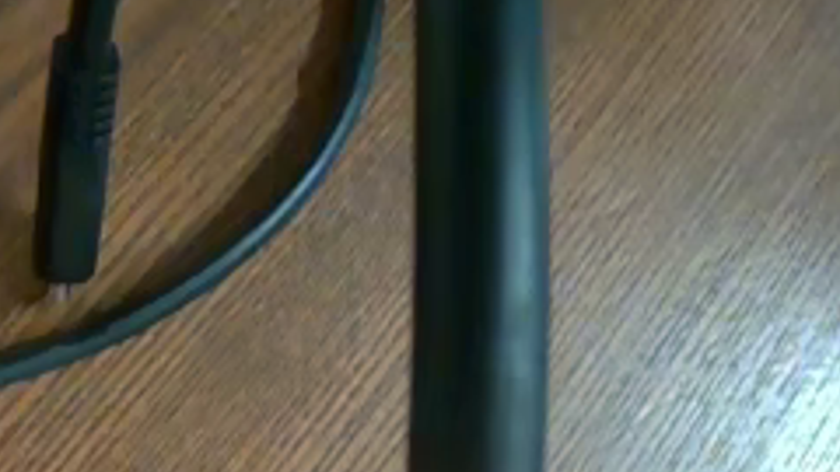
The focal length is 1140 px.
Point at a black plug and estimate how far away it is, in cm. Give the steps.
Position in the image: (82, 82)
Edges: (60, 292), (85, 59)
Apparent size = sqrt((85 - 60)^2 + (292 - 59)^2) = 234 px
Physical size ≈ 3.9 cm
Distance = focal length * physical size / apparent size = 1140 * 3.9 / 234 = 19.0 cm
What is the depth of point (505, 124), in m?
0.06
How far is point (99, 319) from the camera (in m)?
0.19
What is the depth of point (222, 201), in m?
0.20
